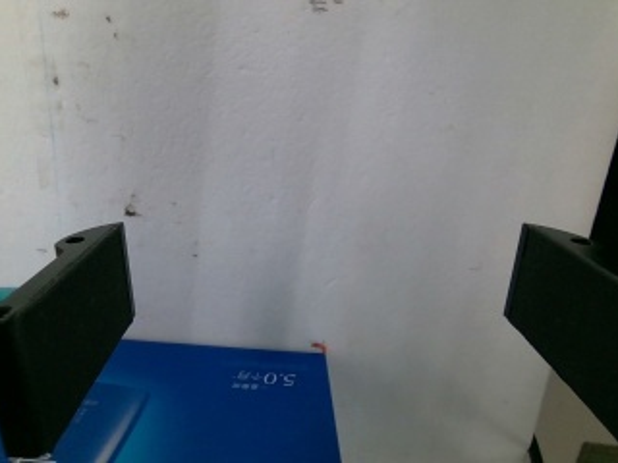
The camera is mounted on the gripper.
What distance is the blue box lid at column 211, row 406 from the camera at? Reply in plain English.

The estimated depth of the blue box lid at column 211, row 406 from the camera is 19.7 cm.

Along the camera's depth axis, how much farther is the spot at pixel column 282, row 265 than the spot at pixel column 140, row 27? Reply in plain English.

Subtracting the depth of the spot at pixel column 140, row 27 from that of the spot at pixel column 282, row 265 gives 3.8 cm.

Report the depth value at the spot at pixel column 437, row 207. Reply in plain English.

The distance from the camera to the spot at pixel column 437, row 207 comes out to 23.4 cm.

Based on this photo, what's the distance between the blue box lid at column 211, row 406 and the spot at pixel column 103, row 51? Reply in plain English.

The blue box lid at column 211, row 406 and the spot at pixel column 103, row 51 sit about 18.2 cm from each other.

